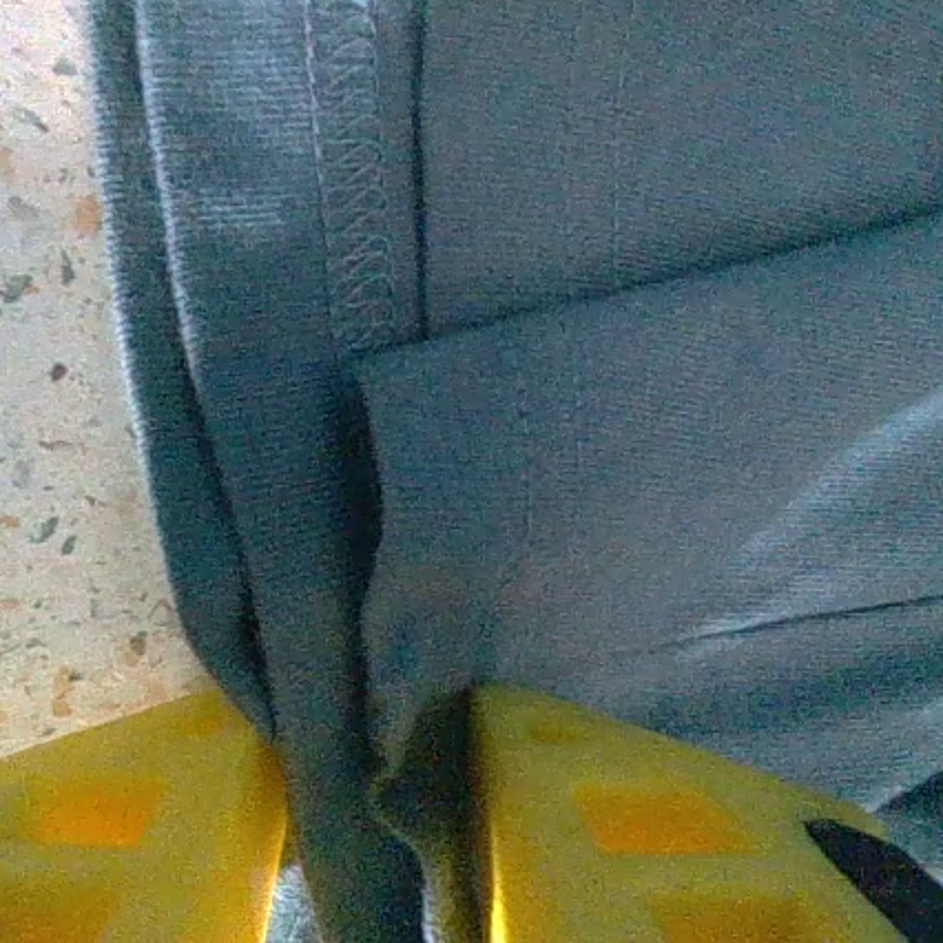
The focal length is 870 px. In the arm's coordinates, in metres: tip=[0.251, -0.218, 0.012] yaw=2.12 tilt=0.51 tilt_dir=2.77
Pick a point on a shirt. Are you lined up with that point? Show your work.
Shirt: at (716, 213)
Where the gripper would land: (372, 727)
Offset right in the image ≈ 0.038 m
Offset up in the image ≈ 0.054 m
Image right, in the arm's axes = (cos(yaw), sin(yaw)) = (cos(2.12), sin(2.12)) = (-0.522, 0.853)
Image up, in the arm's axes = (-sin(yaw), cos(yaw)) = (-0.853, -0.522)
Move = offset right · image right + offset up · image up = 0.038 · (-0.522, 0.853) + 0.054 · (-0.853, -0.522) = (-0.066, 0.004) m
Goal = tip + move = (0.251, -0.218) + (-0.066, 0.004) = (0.185, -0.214) m
Distance to move = √((-0.066)² + 0.004²) = 0.066 m
Lined up (within 0.02 m)? 0.066 ≥ 0.02, so no
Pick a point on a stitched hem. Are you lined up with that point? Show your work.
Stitched hem: at (348, 147)
Where the gripper would land: (372, 727)
Offset right in the image ≈ -0.004 m
Offset up in the image ≈ 0.060 m
Image right, in the arm's axes = (cos(yaw), sin(yaw)) = (cos(2.12), sin(2.12)) = (-0.522, 0.853)
Image up, in the arm's axes = (-sin(yaw), cos(yaw)) = (-0.853, -0.522)
Move = offset right · image right + offset up · image up = -0.004 · (-0.522, 0.853) + 0.060 · (-0.853, -0.522) = (-0.049, -0.035) m
Goal = tip + move = (0.251, -0.218) + (-0.049, -0.035) = (0.202, -0.253) m
Distance to move = √((-0.049)² + (-0.035)²) = 0.060 m
Lined up (within 0.02 m)? 0.060 ≥ 0.02, so no
